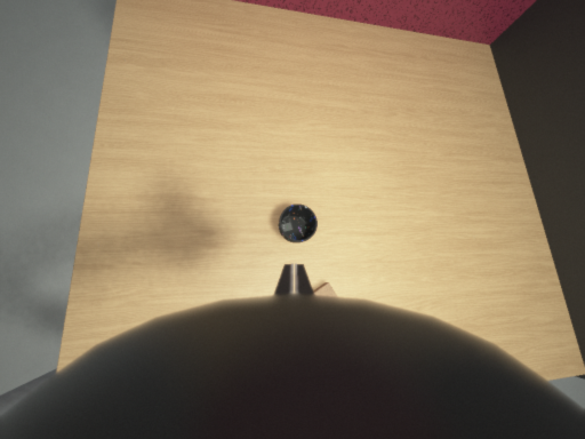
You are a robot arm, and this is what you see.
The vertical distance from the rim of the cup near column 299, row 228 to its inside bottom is 43 mm.
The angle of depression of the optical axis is 72 deg.
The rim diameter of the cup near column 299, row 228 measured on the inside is 55 mm.
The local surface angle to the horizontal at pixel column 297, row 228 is 1 deg.
